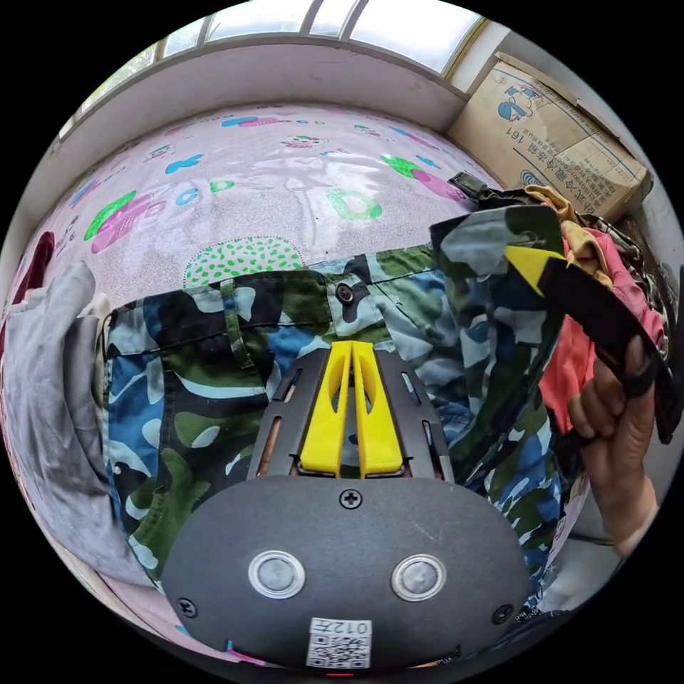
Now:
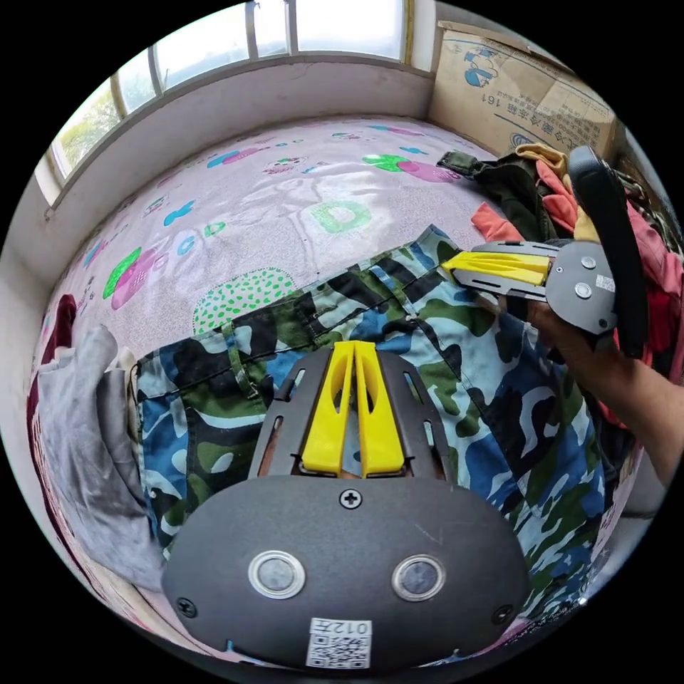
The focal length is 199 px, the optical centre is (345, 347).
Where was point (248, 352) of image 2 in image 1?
[247, 318]
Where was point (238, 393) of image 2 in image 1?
[230, 362]
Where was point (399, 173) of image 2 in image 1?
[412, 179]
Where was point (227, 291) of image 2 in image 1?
[228, 251]
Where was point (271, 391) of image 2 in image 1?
[269, 366]
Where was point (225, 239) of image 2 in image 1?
[232, 198]
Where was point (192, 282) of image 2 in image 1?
[188, 235]
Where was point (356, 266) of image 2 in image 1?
[363, 256]
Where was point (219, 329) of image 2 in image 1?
[217, 285]
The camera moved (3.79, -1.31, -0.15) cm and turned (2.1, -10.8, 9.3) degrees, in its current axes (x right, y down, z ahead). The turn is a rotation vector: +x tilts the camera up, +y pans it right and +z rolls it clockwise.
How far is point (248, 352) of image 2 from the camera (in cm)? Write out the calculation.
Match in image 1: (247, 318)
Lens distortion: small
Corrected for the turn = (247, 318) rotated by (-2.1, 10.8, -9.3) degrees = (288, 339)
Parallax in x = 288 - 248 = 40 px
Pixels from centre = 288 - 345 = -57 px
Depth = (focal length × move right - pixels from centre × move ahead) / parallax = (199 × 3.79 - (-57) × (-0.15)) / 40 = (754.21 - 8.55) / 40 = 745.66 / 40 = 18.6 cm
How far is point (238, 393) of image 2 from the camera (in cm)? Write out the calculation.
Match in image 1: (230, 362)
Lens distortion: too large to triangulate
Depth by eye ≈ 17.0 cm
